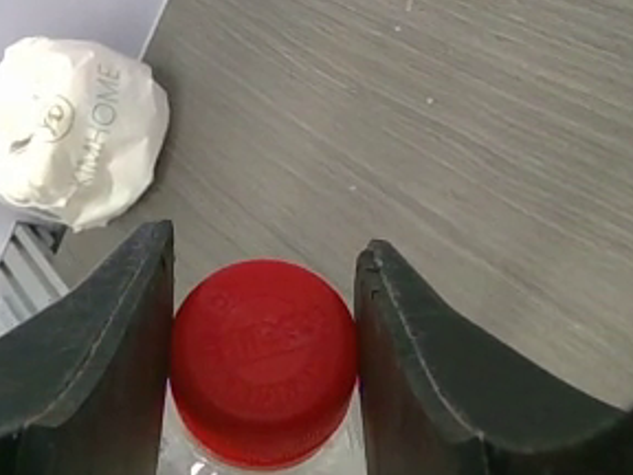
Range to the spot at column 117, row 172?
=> Approx. 0.640 metres
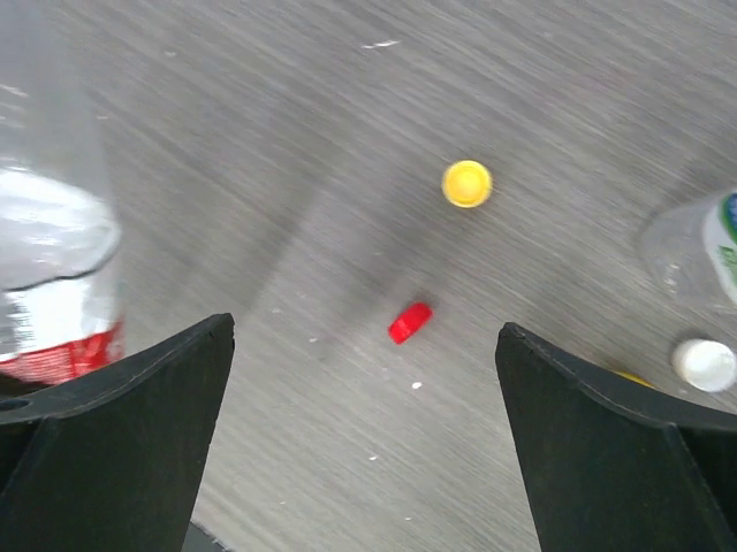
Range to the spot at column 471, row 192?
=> Approx. 0.300 metres
